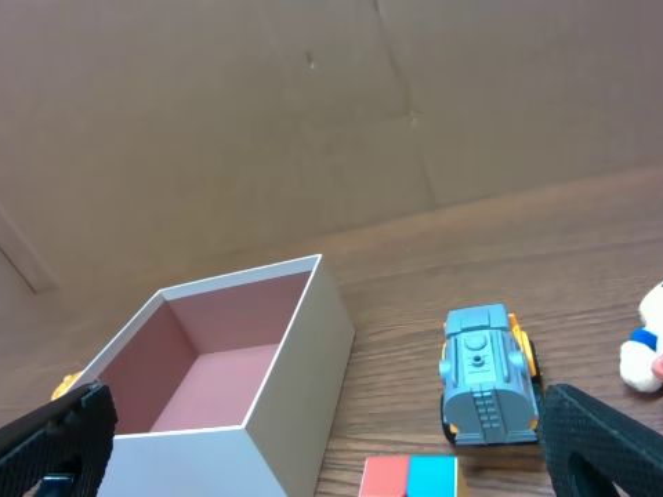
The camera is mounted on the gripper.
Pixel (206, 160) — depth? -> 0.683 meters
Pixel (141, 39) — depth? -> 0.611 meters
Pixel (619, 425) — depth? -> 0.073 meters
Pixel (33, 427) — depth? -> 0.072 meters
